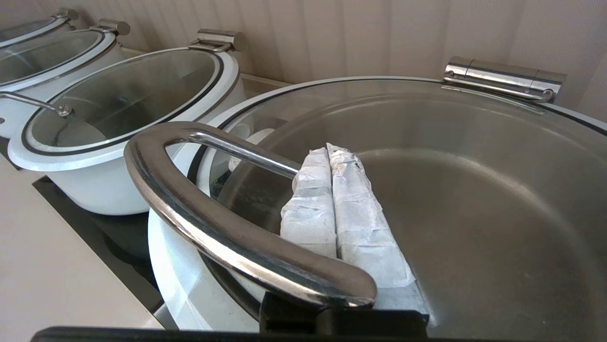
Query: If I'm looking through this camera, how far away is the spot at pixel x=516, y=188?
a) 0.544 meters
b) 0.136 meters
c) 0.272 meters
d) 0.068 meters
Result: c
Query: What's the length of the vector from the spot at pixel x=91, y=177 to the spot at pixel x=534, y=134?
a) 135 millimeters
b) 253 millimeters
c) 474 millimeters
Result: c
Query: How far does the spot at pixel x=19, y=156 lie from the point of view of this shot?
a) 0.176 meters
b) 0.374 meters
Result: b
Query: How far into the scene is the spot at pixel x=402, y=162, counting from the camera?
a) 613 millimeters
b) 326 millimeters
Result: b
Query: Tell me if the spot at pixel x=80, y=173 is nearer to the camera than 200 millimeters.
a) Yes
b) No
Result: b
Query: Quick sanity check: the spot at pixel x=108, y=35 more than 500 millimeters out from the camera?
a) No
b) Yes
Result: b
